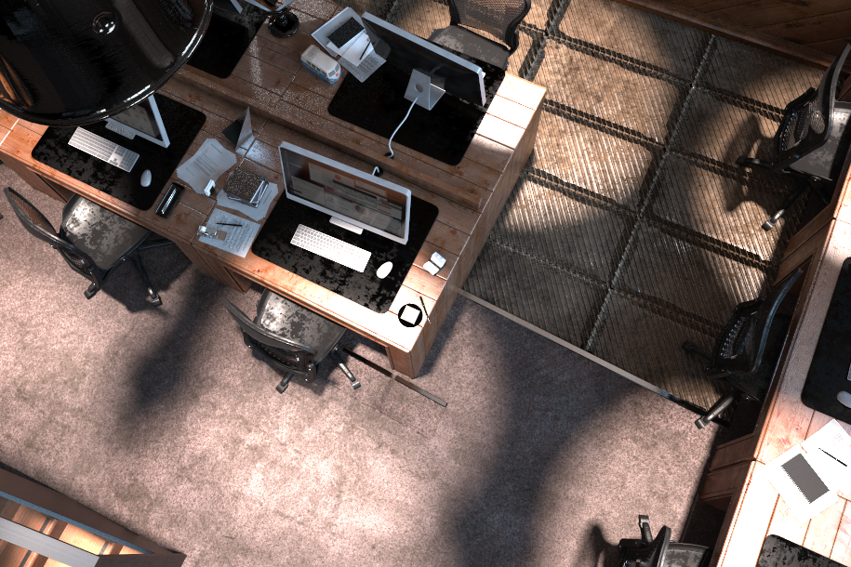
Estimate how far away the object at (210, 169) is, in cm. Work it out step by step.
Edges: (225, 148), (189, 185)
Actual size: about 29.7 cm
Size in the image = sqrt((225 - 189)^2 + (185 - 148)^2) = 52 px
Focal length: about 820 px
Depth = focal length * actual size / size in the image = 820 * 29.7 / 52 = 468.3 cm
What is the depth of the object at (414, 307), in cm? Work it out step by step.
Edges: (398, 320), (425, 308)
Actual size: about 15.5 cm
Size in the image = sqrt((425 - 398)^2 + (320 - 308)^2) = 30 px
Depth = focal length * actual size / size in the image = 820 * 15.5 / 30 = 423.7 cm
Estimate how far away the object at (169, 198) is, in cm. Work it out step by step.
Edges: (179, 184), (160, 216)
Actual size: about 21.3 cm
Size in the image = sqrt((179 - 160)^2 + (216 - 184)^2) = 37 px
Depth = focal length * actual size / size in the image = 820 * 21.3 / 37 = 472.1 cm
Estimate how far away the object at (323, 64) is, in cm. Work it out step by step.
Edges: (304, 51), (340, 77)
Actual size: about 26.3 cm
Size in the image = sqrt((340 - 304)^2 + (77 - 51)^2) = 44 px
Depth = focal length * actual size / size in the image = 820 * 26.3 / 44 = 490.1 cm
